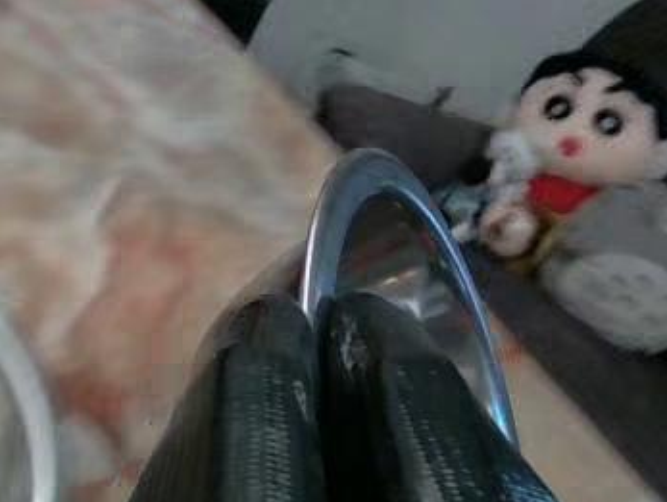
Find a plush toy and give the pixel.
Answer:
(589, 177)

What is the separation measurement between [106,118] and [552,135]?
1.118 meters

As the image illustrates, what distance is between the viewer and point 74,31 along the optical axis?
0.551m

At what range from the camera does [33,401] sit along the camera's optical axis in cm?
21.0

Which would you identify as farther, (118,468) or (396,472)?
(118,468)

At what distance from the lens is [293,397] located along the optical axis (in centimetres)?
7.1

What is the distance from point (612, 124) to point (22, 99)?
1.210 m

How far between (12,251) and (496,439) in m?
0.295

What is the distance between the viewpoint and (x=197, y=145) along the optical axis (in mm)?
505

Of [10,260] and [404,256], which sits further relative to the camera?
[10,260]

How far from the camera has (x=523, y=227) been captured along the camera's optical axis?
4.519ft

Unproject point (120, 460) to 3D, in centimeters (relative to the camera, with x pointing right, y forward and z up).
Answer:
(-7.3, 25.9, -7.2)

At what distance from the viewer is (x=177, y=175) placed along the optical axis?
458 mm

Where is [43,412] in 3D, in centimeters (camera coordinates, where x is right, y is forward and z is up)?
(-8.0, 20.8, -4.5)

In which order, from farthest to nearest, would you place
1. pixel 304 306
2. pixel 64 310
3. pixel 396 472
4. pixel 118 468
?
pixel 64 310
pixel 118 468
pixel 304 306
pixel 396 472

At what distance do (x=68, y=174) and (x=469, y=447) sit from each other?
0.365 meters

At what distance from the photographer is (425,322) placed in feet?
0.619

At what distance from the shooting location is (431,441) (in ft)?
0.220
